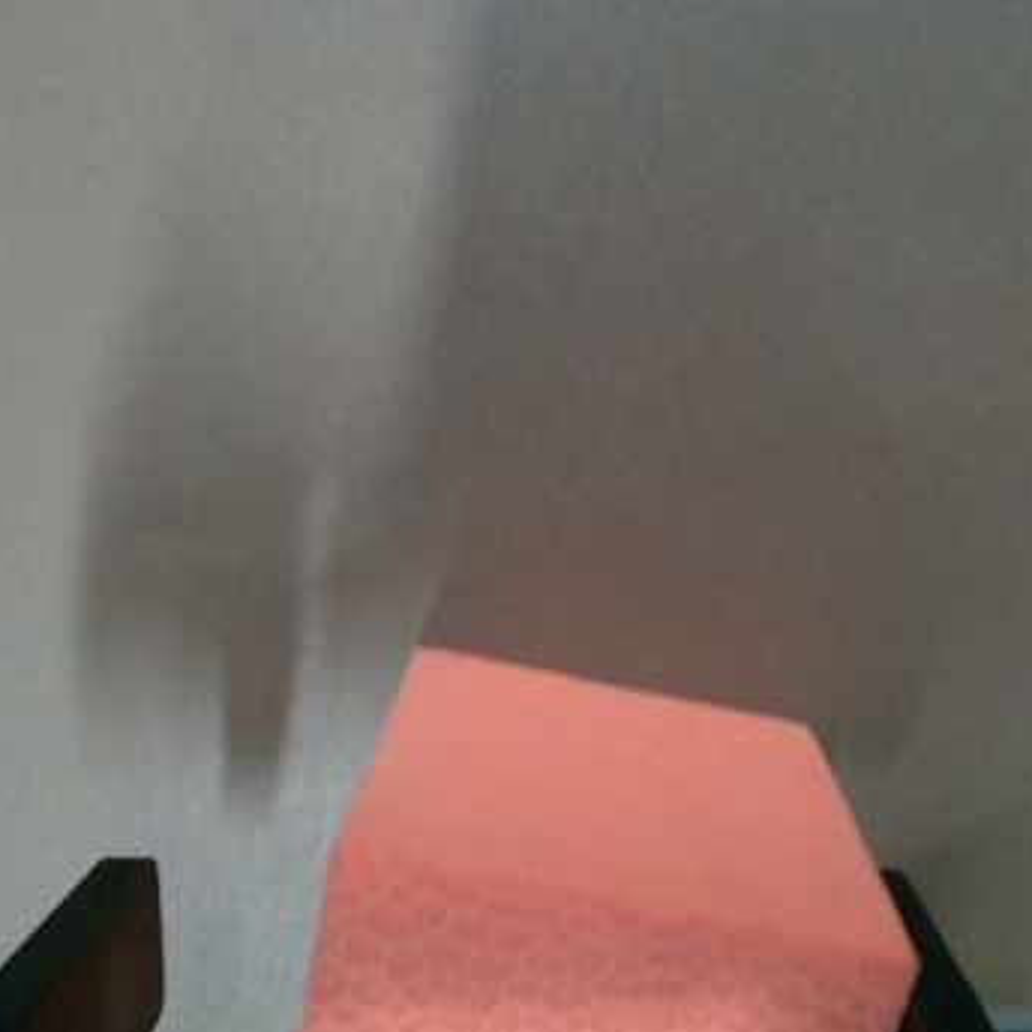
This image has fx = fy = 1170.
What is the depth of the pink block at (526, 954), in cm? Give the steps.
Real size: about 5.8 cm
Opposite edges: (321, 917), (897, 1021)
Apparent size = sqrt((897 - 321)^2 + (1021 - 917)^2) = 585 px
Depth = focal length * real size / apparent size = 1170 * 5.8 / 585 = 11.6 cm
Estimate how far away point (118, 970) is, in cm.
13.7
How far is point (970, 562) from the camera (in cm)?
17.1
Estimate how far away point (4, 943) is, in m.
0.182
